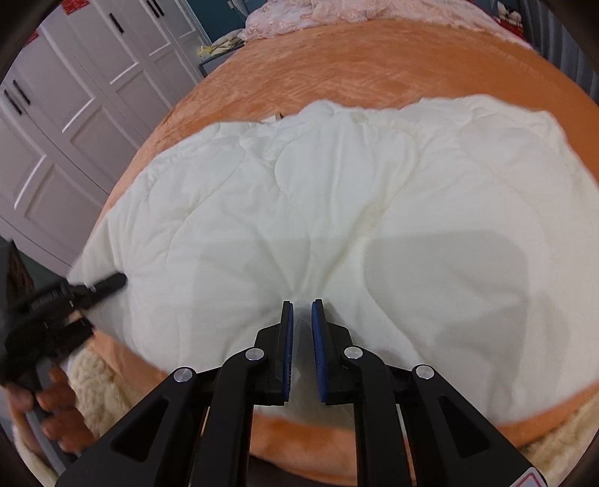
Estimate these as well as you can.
depth check: the large white quilted garment at (337, 210) vs the orange plush blanket at (374, 71), which is farther The orange plush blanket.
depth check: the point at (459, 157) vs the point at (271, 382), which is farther The point at (459, 157).
depth check: the point at (437, 143) vs the point at (422, 350), which is farther The point at (437, 143).
